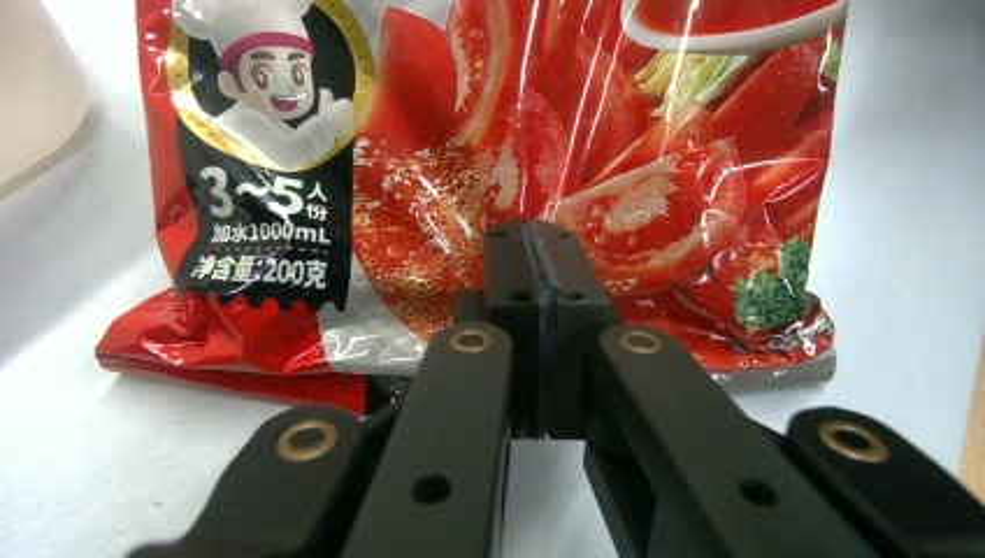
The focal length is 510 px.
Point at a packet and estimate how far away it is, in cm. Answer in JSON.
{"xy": [368, 126], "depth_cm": 9.8}
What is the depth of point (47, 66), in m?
0.112
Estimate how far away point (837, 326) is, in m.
0.128
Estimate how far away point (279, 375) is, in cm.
9.1
